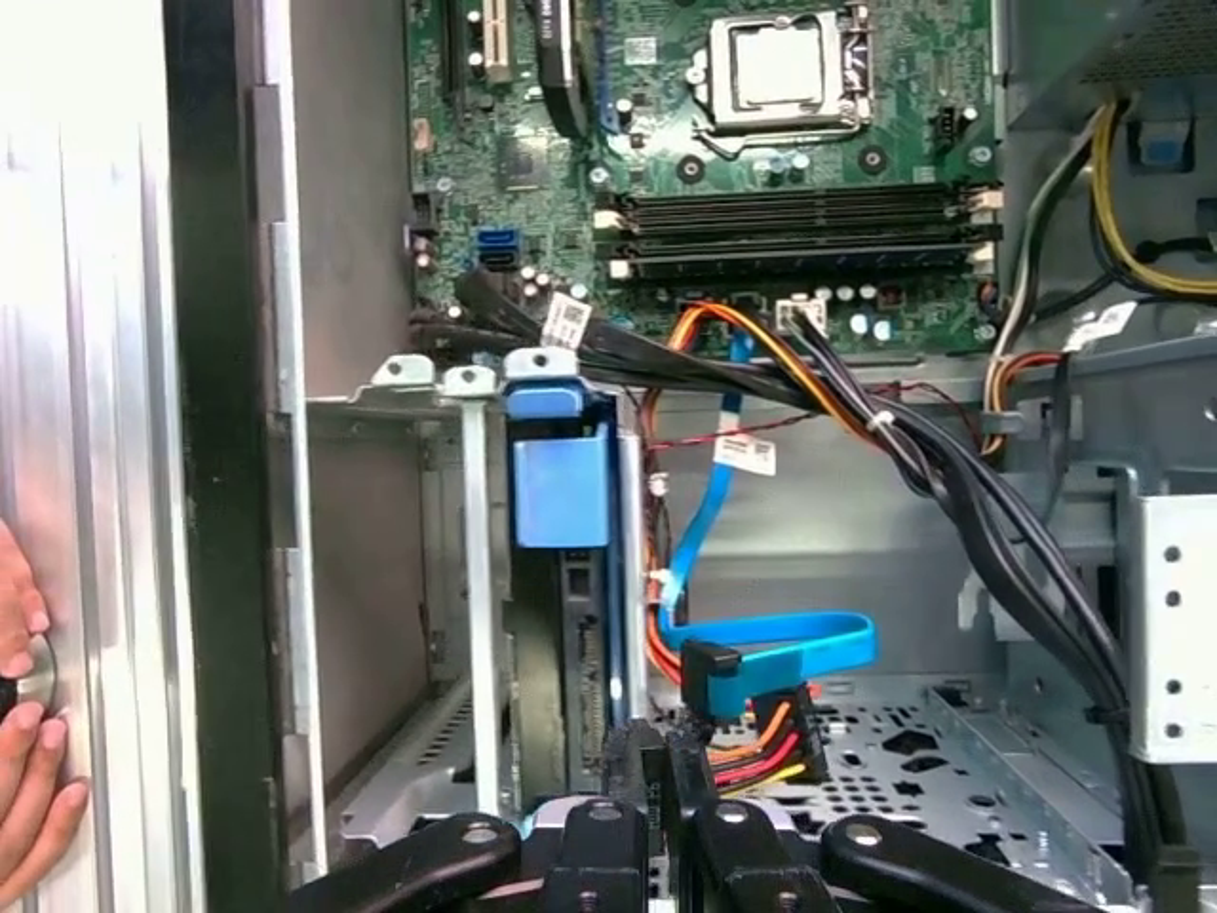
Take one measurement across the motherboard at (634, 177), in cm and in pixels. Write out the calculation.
Actual span ≈ 24.2 cm
Edges: (411, 177), (995, 177)
Span in the image = 995 - 411 = 584 px
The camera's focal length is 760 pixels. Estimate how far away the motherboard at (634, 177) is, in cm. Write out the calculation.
Distance from the camera = focal length · actual span / span in the image = 760 · 24.2 / 584 = 31.5 cm
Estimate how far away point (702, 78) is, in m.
0.310
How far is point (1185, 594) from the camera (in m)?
0.166
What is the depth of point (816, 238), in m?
0.304
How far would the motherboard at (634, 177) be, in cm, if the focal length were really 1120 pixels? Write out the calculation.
Distance from the camera = focal length · actual span / span in the image = 1120 · 24.2 / 584 = 46.4 cm
